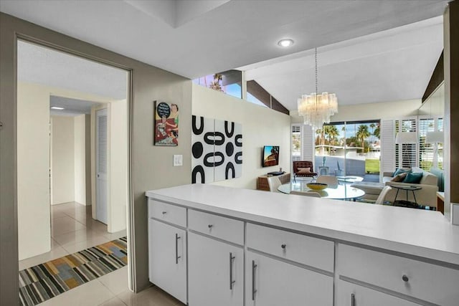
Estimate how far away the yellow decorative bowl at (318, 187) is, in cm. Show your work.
Endpoints: (306, 185), (327, 186)
Real size ≈ 30.6 cm
Size in pixels = √((327 − 306)² + (186 − 185)²) = 21 px
Focal length ≈ 230 px
Depth = focal length × real size / size in pixels = 230 × 30.6 / 21 = 335.1 cm
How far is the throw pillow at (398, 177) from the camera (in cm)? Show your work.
Endpoints: (390, 180), (406, 175)
Real size ≈ 34.6 cm
Size in pixels = √((406 − 390)² + (180 − 175)²) = 17 px
Depth = focal length × real size / size in pixels = 230 × 34.6 / 17 = 468.1 cm
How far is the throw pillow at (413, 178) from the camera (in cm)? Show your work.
Endpoints: (405, 177), (422, 178)
Real size ≈ 32.6 cm
Size in pixels = √((422 − 405)² + (178 − 177)²) = 17 px
Depth = focal length × real size / size in pixels = 230 × 32.6 / 17 = 441.1 cm
